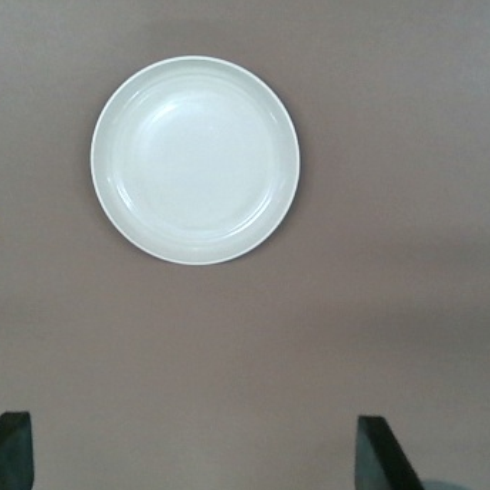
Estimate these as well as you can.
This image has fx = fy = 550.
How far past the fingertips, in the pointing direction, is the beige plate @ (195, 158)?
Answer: 392 millimetres in the pointing direction.
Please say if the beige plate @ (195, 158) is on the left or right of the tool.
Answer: The answer is left.
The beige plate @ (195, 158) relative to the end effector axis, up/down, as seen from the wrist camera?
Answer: Moving 82 millimetres up aligns it.
